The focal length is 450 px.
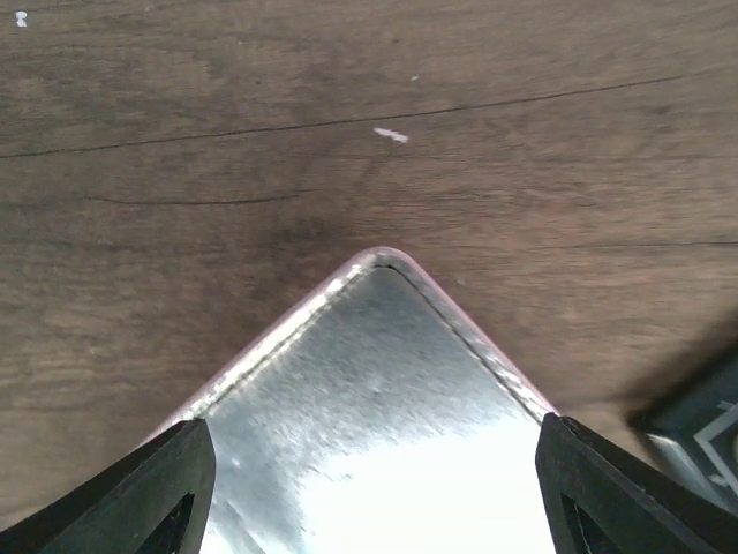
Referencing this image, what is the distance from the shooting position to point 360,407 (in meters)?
0.186

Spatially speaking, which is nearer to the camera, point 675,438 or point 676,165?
point 675,438

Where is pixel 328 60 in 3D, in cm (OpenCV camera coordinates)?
(-2.1, -10.1, 20.7)

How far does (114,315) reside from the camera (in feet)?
0.639

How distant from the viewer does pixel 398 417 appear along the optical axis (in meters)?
0.185

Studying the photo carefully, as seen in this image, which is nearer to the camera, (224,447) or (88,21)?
(224,447)

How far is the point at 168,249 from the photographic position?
19.8 cm

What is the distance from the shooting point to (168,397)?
0.626 feet

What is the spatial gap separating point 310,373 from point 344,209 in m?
0.072

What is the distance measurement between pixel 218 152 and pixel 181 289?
0.206 feet

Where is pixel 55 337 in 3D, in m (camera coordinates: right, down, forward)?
(-0.138, 0.025, 0.194)

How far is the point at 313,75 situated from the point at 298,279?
3.70 inches

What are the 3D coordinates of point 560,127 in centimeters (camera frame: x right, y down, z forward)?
(8.4, -6.9, 20.2)

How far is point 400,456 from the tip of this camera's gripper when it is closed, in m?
0.097

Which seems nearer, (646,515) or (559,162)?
(646,515)

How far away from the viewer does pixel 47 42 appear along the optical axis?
0.686 ft

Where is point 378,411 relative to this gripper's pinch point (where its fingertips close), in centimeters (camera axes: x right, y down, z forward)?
(0.2, 1.9, 9.0)

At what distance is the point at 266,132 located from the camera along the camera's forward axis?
20.3cm

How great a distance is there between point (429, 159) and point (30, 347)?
0.192 meters

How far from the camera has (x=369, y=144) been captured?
0.202m

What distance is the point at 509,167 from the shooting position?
0.656 feet

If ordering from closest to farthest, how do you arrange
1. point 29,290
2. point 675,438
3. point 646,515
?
point 646,515
point 675,438
point 29,290

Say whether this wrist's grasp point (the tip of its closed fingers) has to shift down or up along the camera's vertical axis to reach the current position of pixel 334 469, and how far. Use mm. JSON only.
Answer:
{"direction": "down", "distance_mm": 42}

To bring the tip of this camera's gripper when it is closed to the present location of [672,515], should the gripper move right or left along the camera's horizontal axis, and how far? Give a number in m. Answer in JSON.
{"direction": "right", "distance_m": 0.037}

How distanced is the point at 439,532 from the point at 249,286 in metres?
0.129

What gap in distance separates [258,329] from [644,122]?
0.194m

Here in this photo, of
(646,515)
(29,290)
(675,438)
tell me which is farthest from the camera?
(29,290)
